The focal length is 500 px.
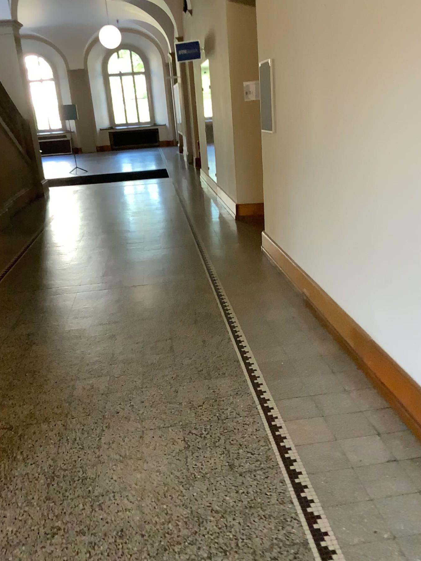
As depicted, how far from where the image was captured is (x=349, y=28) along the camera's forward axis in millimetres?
2590

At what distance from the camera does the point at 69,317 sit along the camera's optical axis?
13.0 feet

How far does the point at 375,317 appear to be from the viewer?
8.89 ft

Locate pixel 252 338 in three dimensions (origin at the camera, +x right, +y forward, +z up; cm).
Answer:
(29, 341, -39)

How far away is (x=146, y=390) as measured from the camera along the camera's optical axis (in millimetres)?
2882

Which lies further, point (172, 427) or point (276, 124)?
point (276, 124)

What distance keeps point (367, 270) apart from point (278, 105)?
2.01 metres

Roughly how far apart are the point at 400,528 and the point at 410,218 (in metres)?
1.26

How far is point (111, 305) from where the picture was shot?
416cm

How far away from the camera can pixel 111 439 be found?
8.11 ft

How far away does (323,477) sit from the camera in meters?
2.12

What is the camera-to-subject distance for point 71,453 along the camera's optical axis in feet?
7.86

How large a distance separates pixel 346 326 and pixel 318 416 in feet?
2.46

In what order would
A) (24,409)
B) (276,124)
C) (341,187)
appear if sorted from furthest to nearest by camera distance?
(276,124) > (341,187) > (24,409)

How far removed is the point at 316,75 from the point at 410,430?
85.8 inches

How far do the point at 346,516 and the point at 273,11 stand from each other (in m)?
3.64

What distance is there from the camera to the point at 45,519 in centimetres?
202

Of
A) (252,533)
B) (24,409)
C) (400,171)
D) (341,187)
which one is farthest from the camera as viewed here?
(341,187)

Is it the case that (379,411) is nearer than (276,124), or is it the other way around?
(379,411)

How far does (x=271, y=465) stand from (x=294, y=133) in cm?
256

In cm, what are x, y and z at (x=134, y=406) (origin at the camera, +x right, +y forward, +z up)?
(-41, 273, -68)

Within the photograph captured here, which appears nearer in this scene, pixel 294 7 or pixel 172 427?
pixel 172 427

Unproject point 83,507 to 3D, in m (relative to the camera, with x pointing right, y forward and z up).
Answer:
(-0.52, 2.07, -0.93)
